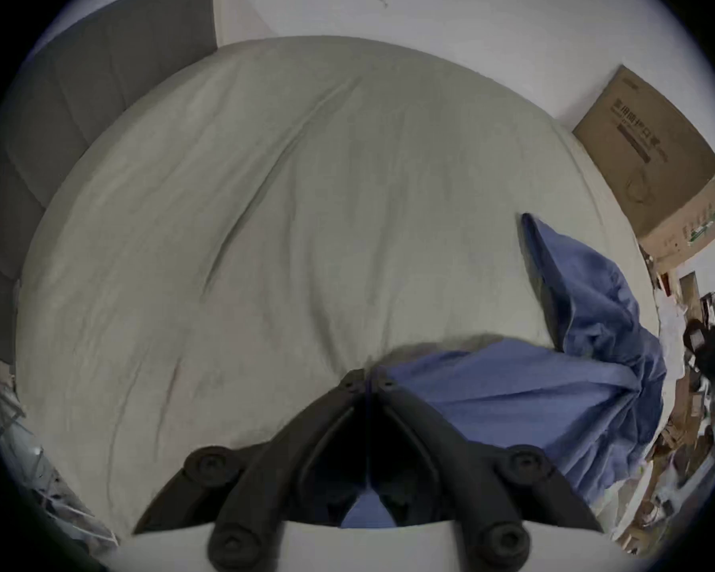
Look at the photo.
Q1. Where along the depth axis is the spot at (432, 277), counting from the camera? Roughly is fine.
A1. approx. 0.15 m

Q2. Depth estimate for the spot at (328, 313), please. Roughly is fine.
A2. approx. 0.13 m

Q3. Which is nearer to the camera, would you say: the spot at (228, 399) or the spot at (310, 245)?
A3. the spot at (228, 399)

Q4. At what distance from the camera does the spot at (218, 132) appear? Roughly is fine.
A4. approx. 0.18 m

